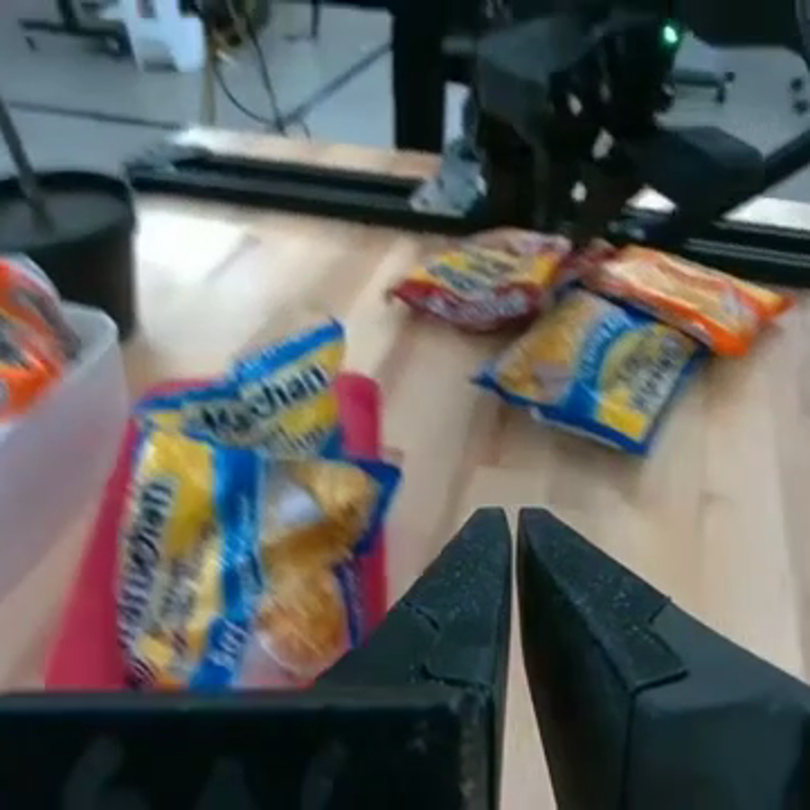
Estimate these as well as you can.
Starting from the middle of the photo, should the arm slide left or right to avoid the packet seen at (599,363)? left
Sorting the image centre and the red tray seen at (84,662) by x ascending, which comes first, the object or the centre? the object
